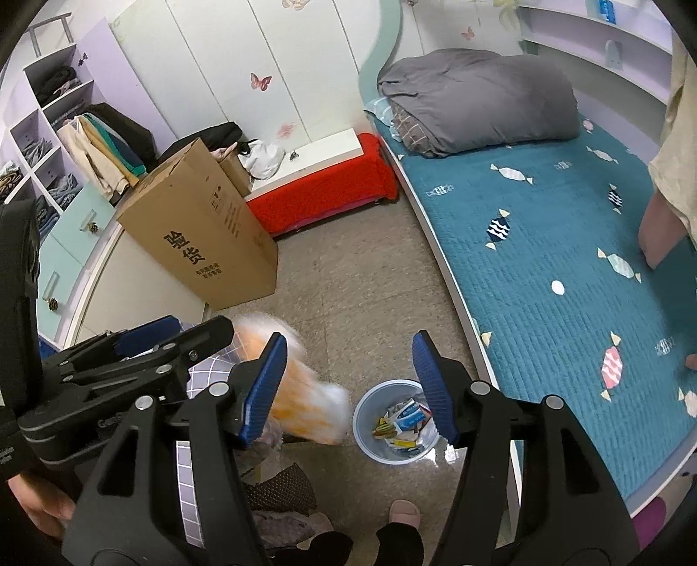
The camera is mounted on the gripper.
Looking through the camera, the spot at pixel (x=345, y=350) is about four feet away.
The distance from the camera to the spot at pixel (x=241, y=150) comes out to four feet.
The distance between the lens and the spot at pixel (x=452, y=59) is three feet.
